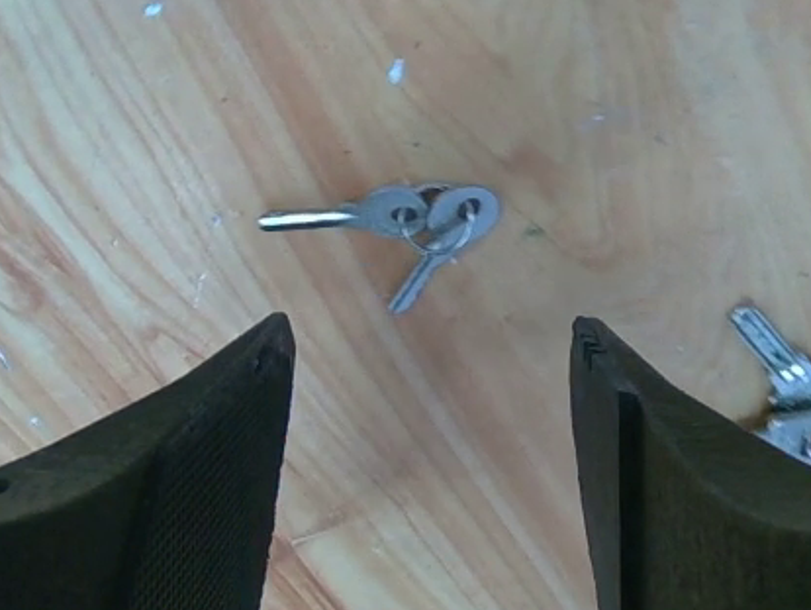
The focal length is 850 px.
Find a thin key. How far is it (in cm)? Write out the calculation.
Pixel: (392, 212)
Edges: (292, 210), (428, 210)
Apparent size = 428 - 292 = 136 px
True size ≈ 2.7 cm
Distance = focal length * true size / apparent size = 850 * 2.7 / 136 = 16.9 cm
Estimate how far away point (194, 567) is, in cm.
9.5
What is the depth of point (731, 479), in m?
0.078
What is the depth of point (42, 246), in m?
0.168
